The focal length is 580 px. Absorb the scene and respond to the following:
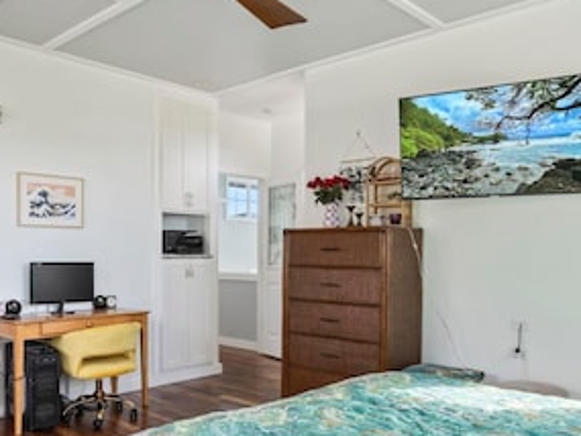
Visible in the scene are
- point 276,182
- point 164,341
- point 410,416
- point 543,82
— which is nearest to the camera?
point 410,416

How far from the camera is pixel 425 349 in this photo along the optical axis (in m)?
3.92

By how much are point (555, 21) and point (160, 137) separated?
3.20m

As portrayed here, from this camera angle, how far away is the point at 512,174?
359 cm

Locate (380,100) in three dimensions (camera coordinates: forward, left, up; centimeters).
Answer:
(436, -63, 82)

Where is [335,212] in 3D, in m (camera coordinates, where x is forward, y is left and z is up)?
(4.39, -0.32, 0.02)

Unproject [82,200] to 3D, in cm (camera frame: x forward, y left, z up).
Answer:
(464, 169, 13)

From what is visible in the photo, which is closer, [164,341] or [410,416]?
[410,416]

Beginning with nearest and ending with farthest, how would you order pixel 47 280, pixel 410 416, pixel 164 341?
pixel 410 416 < pixel 47 280 < pixel 164 341

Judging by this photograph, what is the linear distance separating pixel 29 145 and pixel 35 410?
6.42 feet

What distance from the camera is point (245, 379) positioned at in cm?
538

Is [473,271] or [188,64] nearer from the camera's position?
[473,271]

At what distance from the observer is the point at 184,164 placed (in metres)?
5.47

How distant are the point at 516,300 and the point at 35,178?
348cm

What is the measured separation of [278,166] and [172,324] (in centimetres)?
252

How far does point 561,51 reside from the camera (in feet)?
11.7

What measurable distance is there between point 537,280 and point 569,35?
4.61 ft

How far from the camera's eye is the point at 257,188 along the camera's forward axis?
7.25 meters

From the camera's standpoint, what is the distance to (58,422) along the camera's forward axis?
3852 millimetres

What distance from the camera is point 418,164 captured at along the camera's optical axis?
4.00 metres

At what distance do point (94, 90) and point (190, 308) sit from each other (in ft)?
6.91

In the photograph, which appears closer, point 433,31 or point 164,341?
point 433,31

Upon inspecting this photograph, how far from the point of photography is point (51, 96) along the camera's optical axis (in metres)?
4.51
